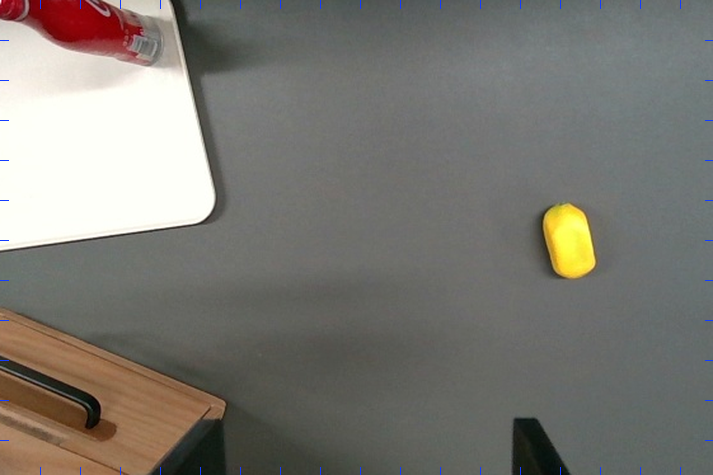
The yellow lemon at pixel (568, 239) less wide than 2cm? No
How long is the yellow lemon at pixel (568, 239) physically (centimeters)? 8.1
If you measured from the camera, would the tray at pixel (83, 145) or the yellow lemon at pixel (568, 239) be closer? yellow lemon
